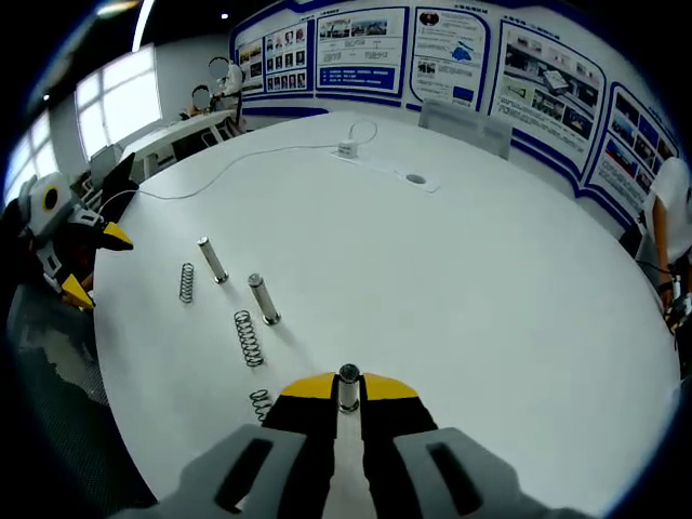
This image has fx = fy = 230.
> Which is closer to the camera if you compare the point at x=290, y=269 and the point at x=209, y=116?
the point at x=290, y=269
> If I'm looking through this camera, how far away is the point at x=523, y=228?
33.6 centimeters
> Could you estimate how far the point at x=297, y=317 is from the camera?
20.4 centimeters
